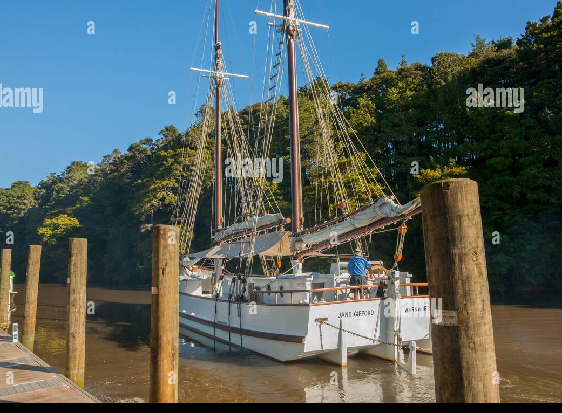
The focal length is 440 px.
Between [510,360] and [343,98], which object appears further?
[343,98]

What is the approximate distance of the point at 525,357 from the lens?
511 inches

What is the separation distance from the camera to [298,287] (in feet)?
45.9

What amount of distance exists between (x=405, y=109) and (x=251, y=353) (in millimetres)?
28339

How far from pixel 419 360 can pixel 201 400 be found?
22.6ft

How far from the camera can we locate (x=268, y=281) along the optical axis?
15.7m

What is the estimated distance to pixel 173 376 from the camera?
6.15 metres

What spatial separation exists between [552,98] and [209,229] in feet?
103

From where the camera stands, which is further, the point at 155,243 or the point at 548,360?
the point at 548,360

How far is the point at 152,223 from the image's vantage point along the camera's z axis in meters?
48.9

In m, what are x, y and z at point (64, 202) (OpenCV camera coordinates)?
(-38.58, -0.71, 75.41)

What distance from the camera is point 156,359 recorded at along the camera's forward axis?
19.9 feet

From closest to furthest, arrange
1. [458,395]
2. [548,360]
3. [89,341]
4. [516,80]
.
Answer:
[458,395] < [548,360] < [89,341] < [516,80]

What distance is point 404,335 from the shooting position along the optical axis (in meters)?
12.9

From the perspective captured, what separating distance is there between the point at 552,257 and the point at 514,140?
724cm

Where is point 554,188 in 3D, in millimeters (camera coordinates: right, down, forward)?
(16218, -1069, 27031)

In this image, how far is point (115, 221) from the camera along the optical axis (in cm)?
5815

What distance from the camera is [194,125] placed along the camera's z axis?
172 feet

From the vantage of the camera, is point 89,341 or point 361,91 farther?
point 361,91

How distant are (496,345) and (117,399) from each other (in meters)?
11.9

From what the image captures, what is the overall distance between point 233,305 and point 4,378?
8959mm

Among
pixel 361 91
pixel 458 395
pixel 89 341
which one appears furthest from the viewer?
pixel 361 91

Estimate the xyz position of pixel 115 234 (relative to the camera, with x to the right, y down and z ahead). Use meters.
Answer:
(-21.36, 3.58, 55.01)
